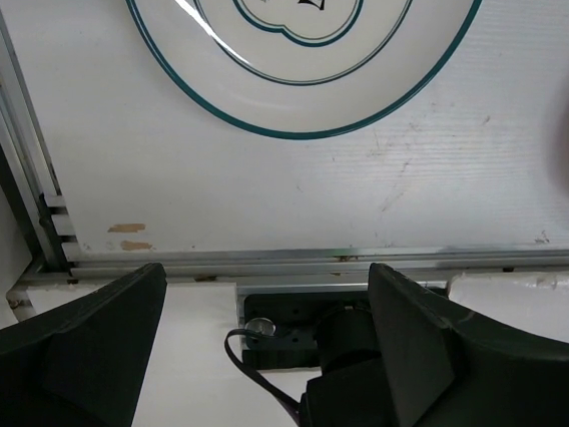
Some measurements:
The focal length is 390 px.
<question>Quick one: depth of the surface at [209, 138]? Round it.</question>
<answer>11 inches</answer>
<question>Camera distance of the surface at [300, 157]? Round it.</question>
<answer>12 inches</answer>
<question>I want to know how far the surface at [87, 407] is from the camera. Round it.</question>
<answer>3 inches</answer>
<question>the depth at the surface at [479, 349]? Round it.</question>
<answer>3 inches</answer>
